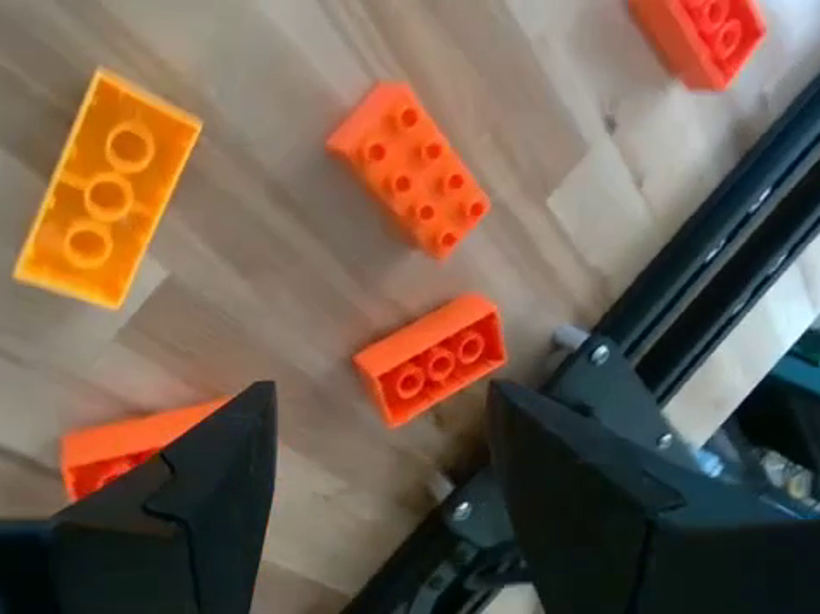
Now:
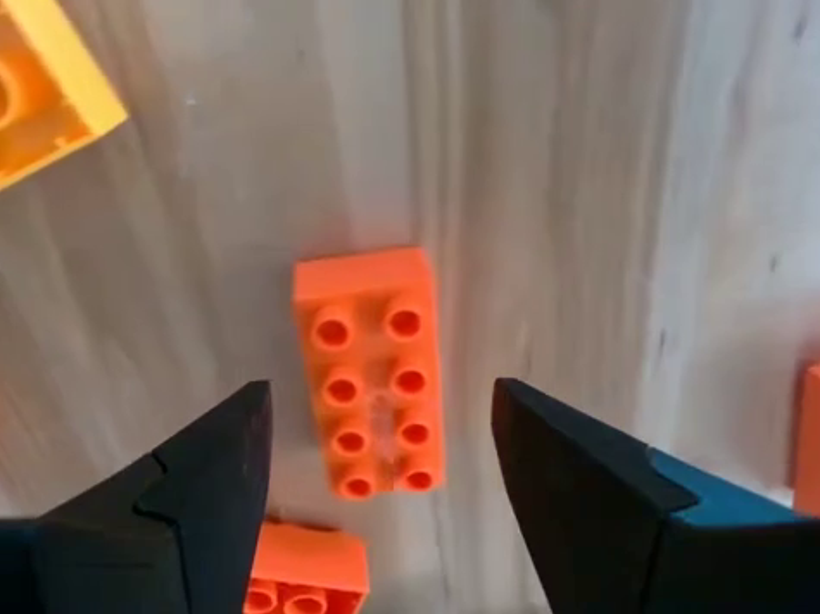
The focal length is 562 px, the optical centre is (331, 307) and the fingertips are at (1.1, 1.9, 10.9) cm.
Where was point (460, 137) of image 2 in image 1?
[360, 1]
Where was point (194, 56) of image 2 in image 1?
[200, 62]
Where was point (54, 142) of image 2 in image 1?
[182, 147]
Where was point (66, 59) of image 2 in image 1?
[155, 101]
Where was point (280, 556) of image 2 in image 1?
[434, 328]
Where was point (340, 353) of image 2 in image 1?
[388, 161]
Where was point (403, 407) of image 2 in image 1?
[439, 171]
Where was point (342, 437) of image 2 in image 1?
[421, 213]
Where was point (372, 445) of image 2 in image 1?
[438, 207]
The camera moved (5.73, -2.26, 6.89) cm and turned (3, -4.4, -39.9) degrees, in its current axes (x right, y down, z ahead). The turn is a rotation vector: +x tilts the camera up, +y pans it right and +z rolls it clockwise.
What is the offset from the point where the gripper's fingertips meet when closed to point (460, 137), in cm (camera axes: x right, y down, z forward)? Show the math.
In image 1: (360, 1)
Lens distortion: small
Without the rotation = (360, 1) rotated by (-3, 4.4, 39.9) degrees = (579, 133)
Disparity in x = 579 - 460 = 119 px
Pixels from centre = 579 - 331 = 248 px
Depth = (focal length * move right - pixels from centre * move ahead) / disparity = (562 * 5.73 - 248 * 6.89) / 119 = (3220.26 - 1708.72) / 119 = 1511.54 / 119 = 12.7 cm
Right of the camera = (x - centre x) * depth / focal length = (460 - 331) * 12.7 / 562 = 2.9 cm
Down from the camera = (y - centre y) * depth / focal length = (137 - 307) * 12.7 / 562 = -3.8 cm
Offset = (right, down, depth) - fingertips = (2.9, -3.8, 12.7) - (1.1, 1.9, 10.9) = (1.8, -5.7, 1.8) cm
Would closing now pinch that exact spot? no
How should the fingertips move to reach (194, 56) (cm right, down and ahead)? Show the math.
In image 1: (200, 62)
Lens distortion: small
Without the rotation = (200, 62) rotated by (-3, 4.4, 39.9) degrees = (416, 83)
Disparity in x = 416 - 194 = 222 px
Pixels from centre = 416 - 331 = 85 px
Depth = (focal length * move right - pixels from centre * move ahead) / disparity = (562 * 5.73 - 85 * 6.89) / 222 = (3220.26 - 585.65) / 222 = 2634.61 / 222 = 11.9 cm
Right of the camera = (x - centre x) * depth / focal length = (194 - 331) * 11.9 / 562 = -2.9 cm
Down from the camera = (y - centre y) * depth / focal length = (56 - 307) * 11.9 / 562 = -5.3 cm
Offset = (right, down, depth) - fingertips = (-2.9, -5.3, 11.9) - (1.1, 1.9, 10.9) = (-4.0, -7.2, 1.0) cm
Would closing now pinch that exact spot? no
